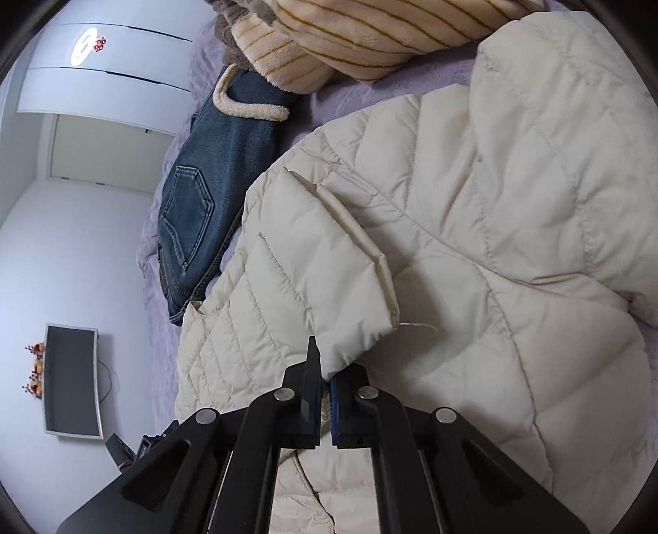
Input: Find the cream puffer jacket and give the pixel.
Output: (473, 230)
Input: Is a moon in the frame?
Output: no
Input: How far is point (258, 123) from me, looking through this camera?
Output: 217 mm
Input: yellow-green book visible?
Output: no
